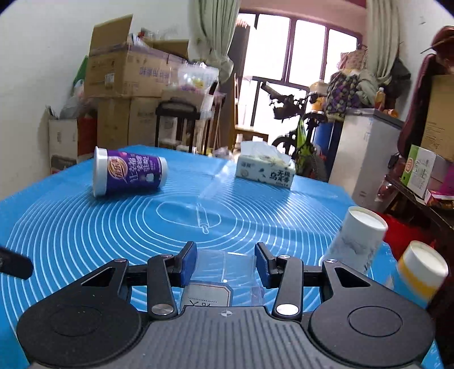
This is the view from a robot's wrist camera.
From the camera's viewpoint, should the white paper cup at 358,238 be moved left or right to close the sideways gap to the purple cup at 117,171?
left
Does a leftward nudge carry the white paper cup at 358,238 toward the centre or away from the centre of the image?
toward the centre
